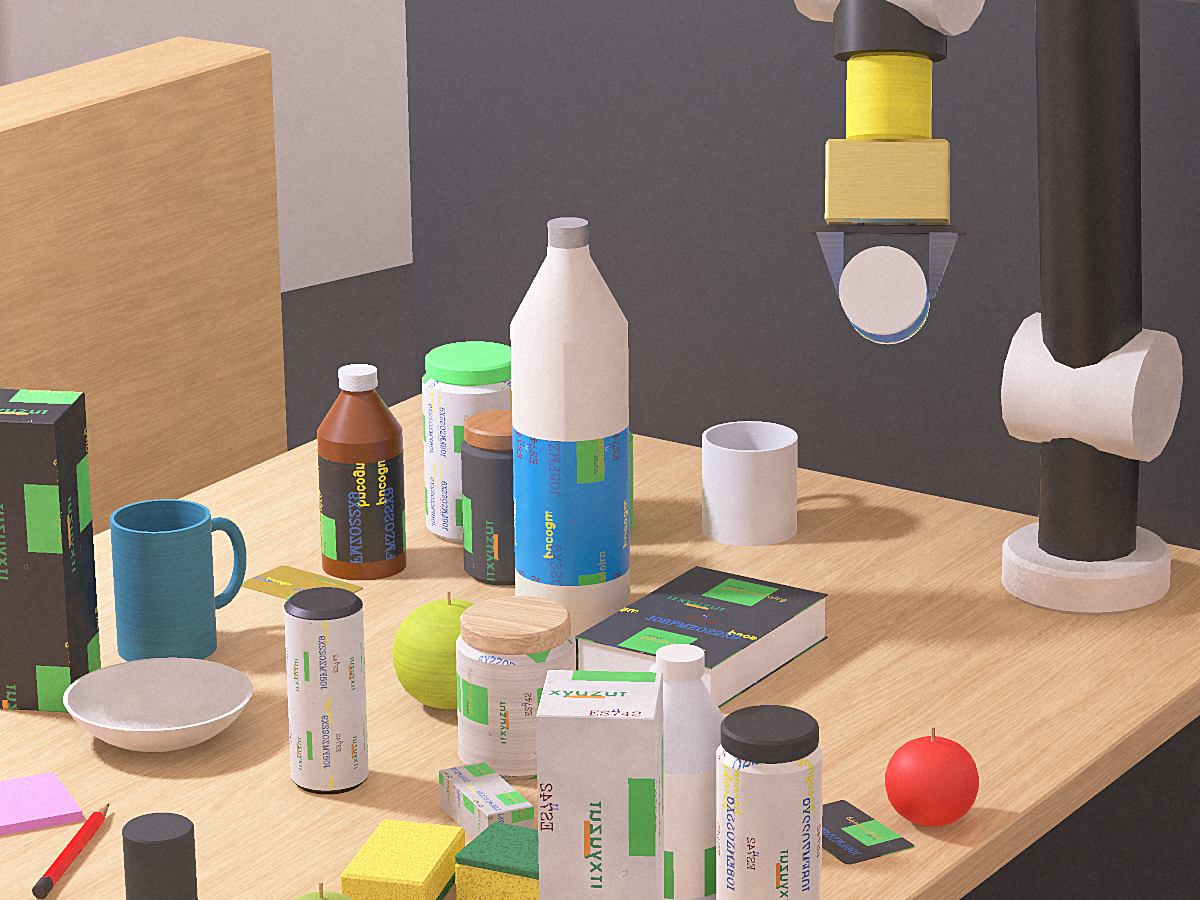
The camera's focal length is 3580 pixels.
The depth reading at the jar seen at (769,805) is 7.1 ft.
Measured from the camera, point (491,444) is 9.1 ft away.
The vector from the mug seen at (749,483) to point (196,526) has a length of 1.6 ft.
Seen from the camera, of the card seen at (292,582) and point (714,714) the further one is the card seen at (292,582).
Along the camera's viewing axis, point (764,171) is 9.8 ft out.
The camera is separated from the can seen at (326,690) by 7.9 ft.
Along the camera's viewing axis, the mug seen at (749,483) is 9.4 ft out.
